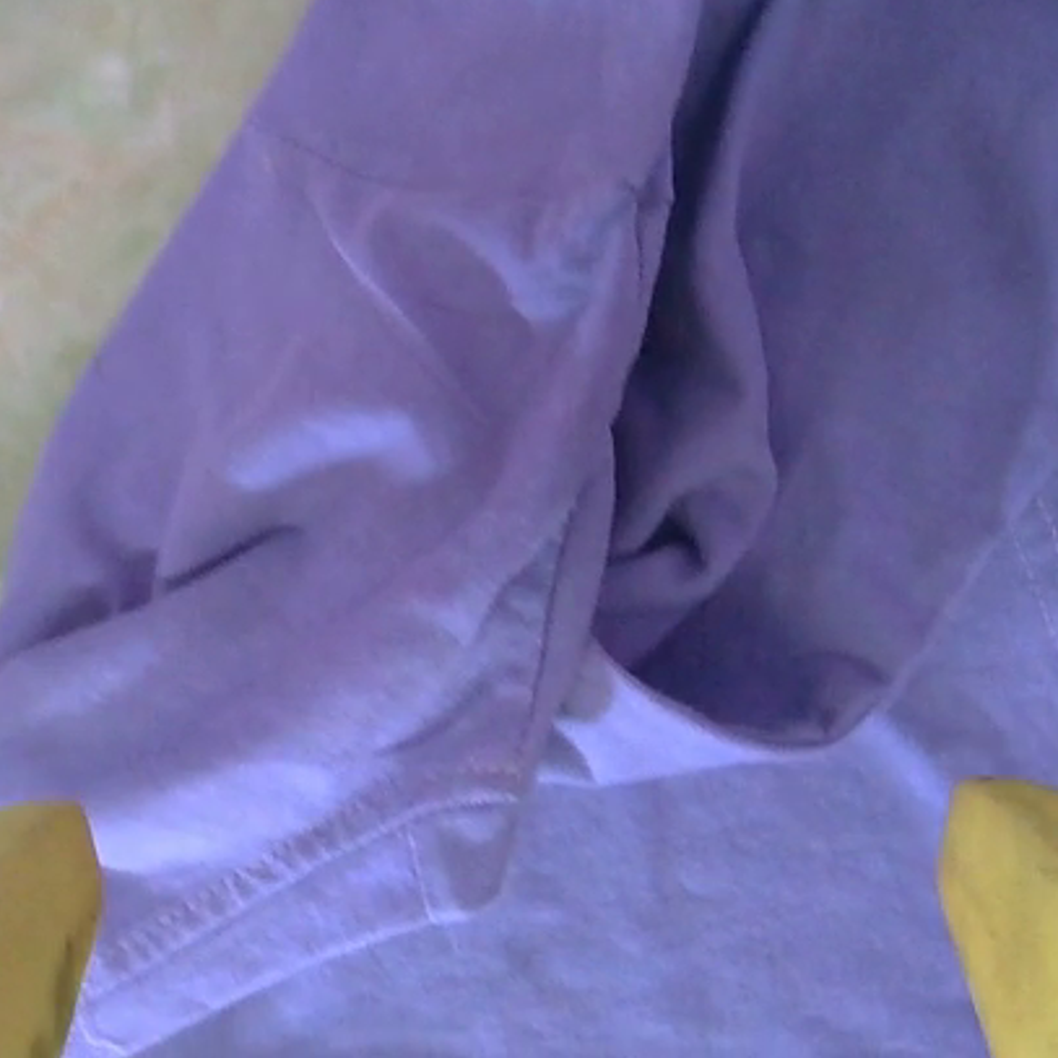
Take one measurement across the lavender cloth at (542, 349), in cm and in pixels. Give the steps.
Actual size ≈ 18.2 cm
Endpoints: (225, 160), (957, 597)
Apparent size = √((957 - 225)² + (597 - 160)²) = 853 px
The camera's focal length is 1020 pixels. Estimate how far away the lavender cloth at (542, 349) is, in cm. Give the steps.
Distance = focal length × actual size / apparent size = 1020 × 18.2 / 853 = 21.8 cm
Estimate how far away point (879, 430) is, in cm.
20.1
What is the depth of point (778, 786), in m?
0.200
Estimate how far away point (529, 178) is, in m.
0.202
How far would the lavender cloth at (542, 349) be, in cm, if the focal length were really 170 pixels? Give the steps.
Distance = focal length × actual size / apparent size = 170 × 18.2 / 853 = 3.6 cm
